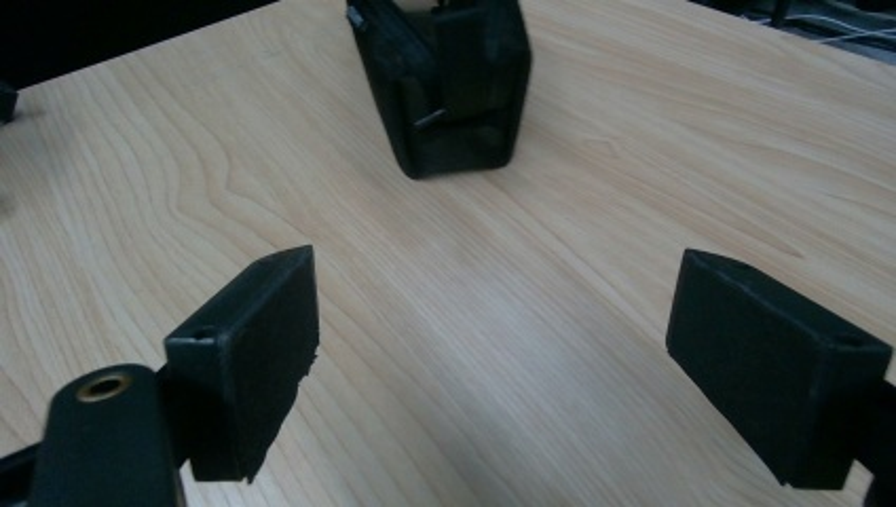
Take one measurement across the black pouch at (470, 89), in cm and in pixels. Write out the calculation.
Physical span ≈ 6.8 cm
Edge pixels: (372, 89), (525, 89)
Apparent span = 525 − 372 = 153 px
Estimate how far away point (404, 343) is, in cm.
17.5
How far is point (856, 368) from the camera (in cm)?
6.2
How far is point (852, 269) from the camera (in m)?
0.187
